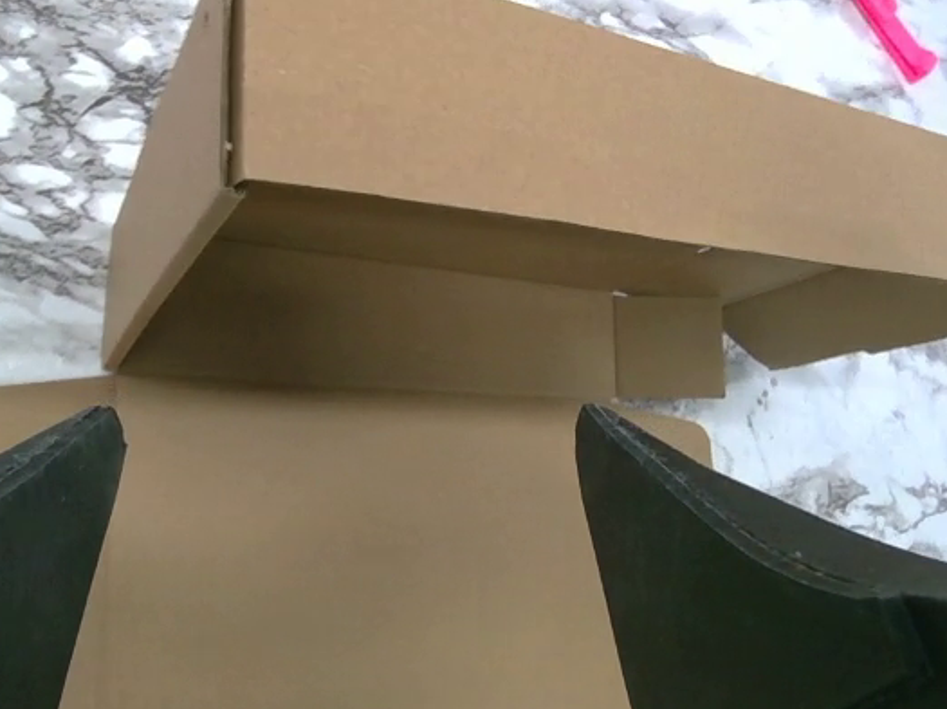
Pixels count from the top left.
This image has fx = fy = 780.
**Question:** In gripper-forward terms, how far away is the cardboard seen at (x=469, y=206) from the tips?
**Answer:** ~41 mm

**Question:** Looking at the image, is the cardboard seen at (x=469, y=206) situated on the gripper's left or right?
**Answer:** Right

